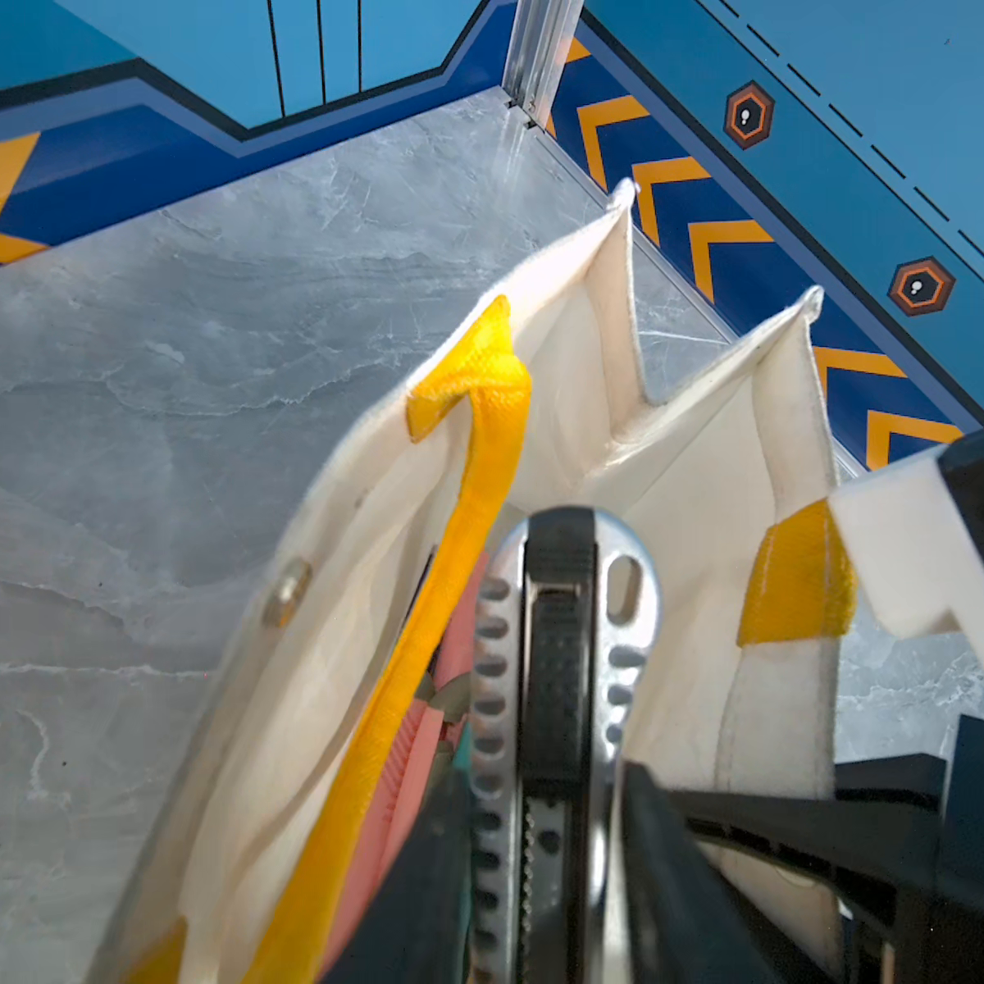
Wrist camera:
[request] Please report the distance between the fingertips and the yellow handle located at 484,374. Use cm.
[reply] Distance is 8 cm.
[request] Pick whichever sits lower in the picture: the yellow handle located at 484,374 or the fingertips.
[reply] The fingertips are lower in the picture.
